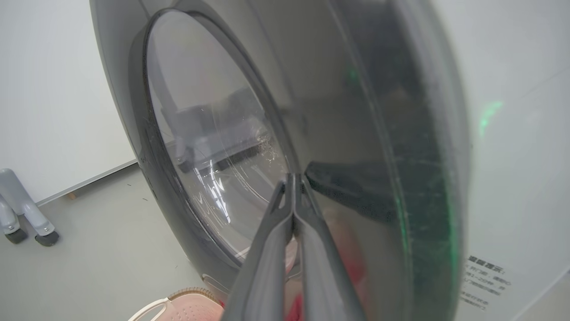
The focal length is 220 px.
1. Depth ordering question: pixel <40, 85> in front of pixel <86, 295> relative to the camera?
No
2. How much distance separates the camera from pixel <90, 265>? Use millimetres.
Approx. 660 millimetres
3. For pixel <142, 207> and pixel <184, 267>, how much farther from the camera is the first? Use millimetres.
Approx. 240 millimetres
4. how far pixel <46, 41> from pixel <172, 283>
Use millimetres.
Approx. 875 millimetres
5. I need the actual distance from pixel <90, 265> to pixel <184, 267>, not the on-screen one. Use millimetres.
Approx. 305 millimetres
